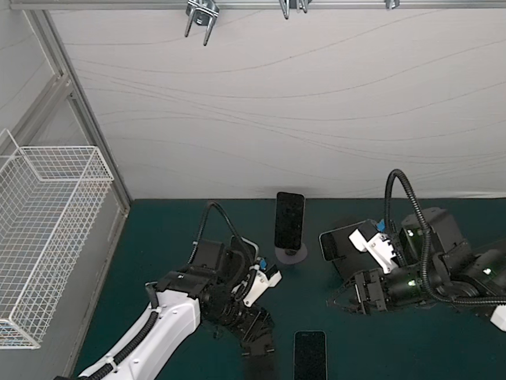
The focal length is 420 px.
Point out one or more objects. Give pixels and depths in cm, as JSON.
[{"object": "front phone black landscape", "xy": [313, 369], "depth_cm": 90.0}, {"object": "back upright black phone", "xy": [289, 217], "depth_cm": 105.5}]
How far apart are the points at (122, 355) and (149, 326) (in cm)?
5.3
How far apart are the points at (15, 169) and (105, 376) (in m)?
0.519
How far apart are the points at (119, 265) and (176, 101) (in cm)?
45.5
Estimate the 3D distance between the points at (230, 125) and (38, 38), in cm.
42.8
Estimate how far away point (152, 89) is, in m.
0.999
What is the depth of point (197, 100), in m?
1.022
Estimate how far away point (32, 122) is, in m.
0.819
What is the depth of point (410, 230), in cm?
57.3
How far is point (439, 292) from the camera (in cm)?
56.0
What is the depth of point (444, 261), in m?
0.567
